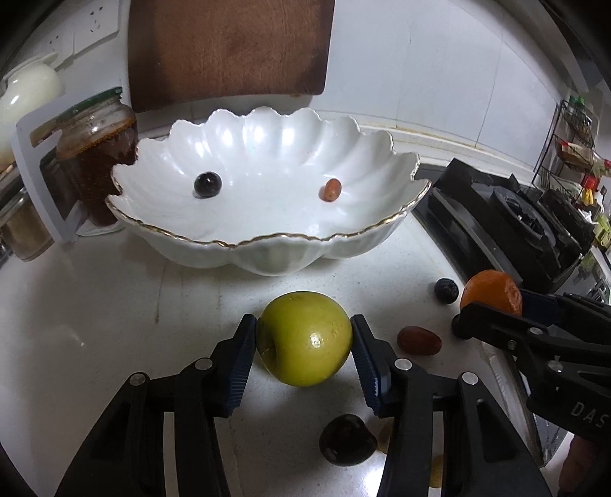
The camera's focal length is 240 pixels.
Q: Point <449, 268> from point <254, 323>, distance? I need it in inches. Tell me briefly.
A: A string stretched from point <449, 268> to point <254, 323> would measure 7.1in.
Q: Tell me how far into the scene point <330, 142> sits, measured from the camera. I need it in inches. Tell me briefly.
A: Point <330, 142> sits 10.9in from the camera.
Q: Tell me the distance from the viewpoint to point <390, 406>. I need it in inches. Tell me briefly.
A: In this image, the depth of point <390, 406> is roughly 2.5in.
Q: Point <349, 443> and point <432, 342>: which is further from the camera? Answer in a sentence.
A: In terms of distance to the camera, between point <349, 443> and point <432, 342> the larger belongs to point <432, 342>.
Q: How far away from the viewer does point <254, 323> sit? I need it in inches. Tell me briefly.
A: Point <254, 323> sits 4.4in from the camera.
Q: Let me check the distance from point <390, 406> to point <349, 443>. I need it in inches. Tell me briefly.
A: Point <390, 406> and point <349, 443> are 1.6in apart.
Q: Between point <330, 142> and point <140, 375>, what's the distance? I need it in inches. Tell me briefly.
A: Point <140, 375> lies at a distance from point <330, 142> of about 12.0in.
